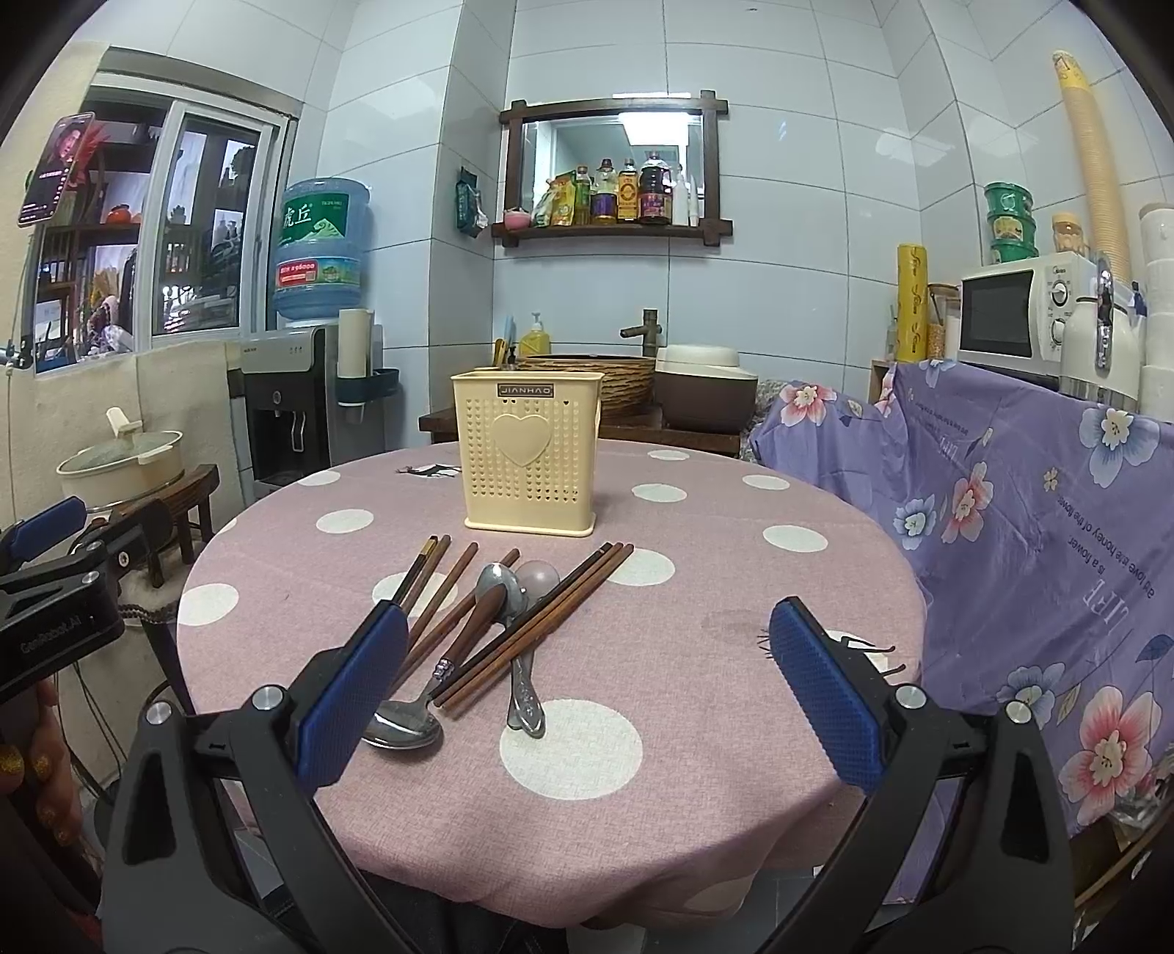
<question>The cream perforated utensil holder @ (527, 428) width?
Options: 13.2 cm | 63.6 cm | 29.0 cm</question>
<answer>13.2 cm</answer>
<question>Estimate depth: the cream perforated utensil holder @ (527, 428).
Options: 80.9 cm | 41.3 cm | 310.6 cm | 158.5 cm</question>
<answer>41.3 cm</answer>
